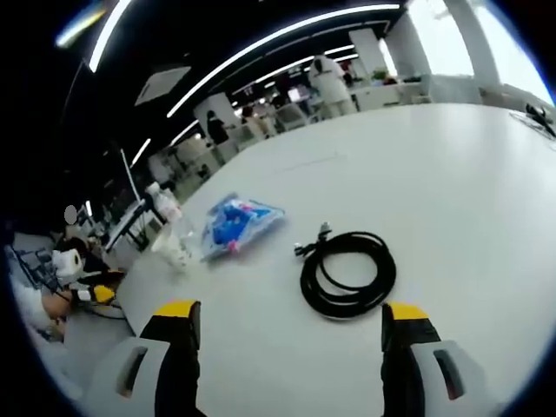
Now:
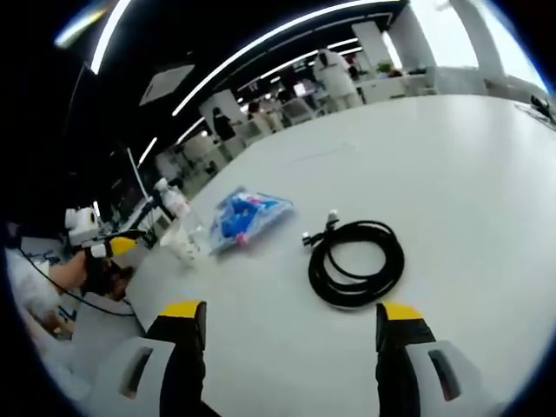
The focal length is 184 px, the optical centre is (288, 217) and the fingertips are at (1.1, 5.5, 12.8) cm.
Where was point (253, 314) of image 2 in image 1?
[245, 321]
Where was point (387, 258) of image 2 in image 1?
[378, 270]
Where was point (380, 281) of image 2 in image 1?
[372, 292]
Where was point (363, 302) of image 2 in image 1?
[355, 313]
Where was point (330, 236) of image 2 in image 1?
[322, 247]
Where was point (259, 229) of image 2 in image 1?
[251, 237]
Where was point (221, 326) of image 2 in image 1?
[214, 331]
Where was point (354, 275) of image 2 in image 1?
[346, 287]
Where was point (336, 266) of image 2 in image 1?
[328, 277]
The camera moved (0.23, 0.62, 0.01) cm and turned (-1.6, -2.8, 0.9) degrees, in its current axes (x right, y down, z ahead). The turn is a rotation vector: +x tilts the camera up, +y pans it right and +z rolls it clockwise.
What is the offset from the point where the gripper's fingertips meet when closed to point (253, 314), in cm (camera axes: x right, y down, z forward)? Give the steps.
Match in image 1: (245, 321)
Lens distortion: too large to triangulate
Depth by eye ≈ 20.2 cm
Right of the camera ≈ -4.3 cm
Down from the camera ≈ 11.9 cm
Offset = (right, down, depth) − fingertips = (-4.3, 11.9, 20.2) − (1.1, 5.5, 12.8) = (-5.4, 6.4, 7.4) cm
Between the fingers? no
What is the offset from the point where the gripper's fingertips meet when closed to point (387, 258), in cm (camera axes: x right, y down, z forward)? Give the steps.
Match in image 1: (378, 270)
Lens distortion: too large to triangulate
Depth by eye ≈ 17.1 cm
Right of the camera ≈ 10.4 cm
Down from the camera ≈ 4.3 cm
Offset = (right, down, depth) − fingertips = (10.4, 4.3, 17.1) − (1.1, 5.5, 12.8) = (9.3, -1.2, 4.3) cm
Between the fingers? no
